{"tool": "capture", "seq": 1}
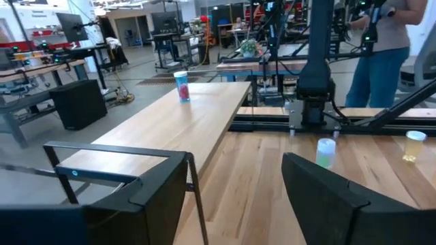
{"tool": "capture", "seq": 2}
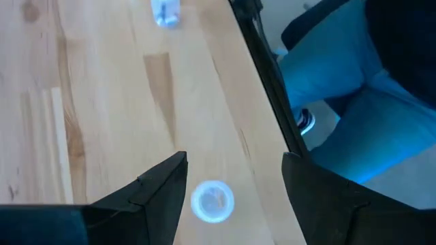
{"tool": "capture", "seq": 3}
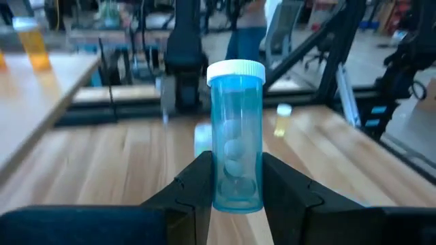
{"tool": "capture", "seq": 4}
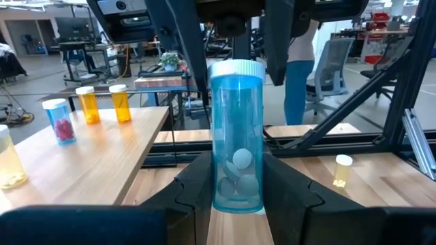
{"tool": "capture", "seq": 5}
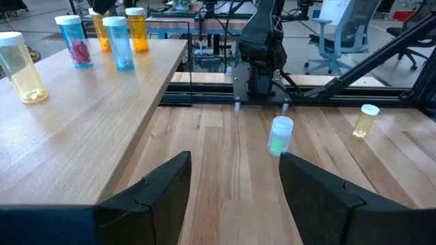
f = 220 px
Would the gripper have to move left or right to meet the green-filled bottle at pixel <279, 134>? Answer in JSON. {"estimate": "right"}
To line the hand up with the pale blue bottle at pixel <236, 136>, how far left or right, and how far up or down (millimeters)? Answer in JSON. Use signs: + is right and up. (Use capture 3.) {"right_mm": -3, "up_mm": 20}
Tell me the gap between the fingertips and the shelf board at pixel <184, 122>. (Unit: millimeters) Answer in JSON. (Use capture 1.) {"estimate_mm": 264}
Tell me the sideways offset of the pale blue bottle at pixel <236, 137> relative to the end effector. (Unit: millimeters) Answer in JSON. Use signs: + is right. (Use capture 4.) {"right_mm": -3}
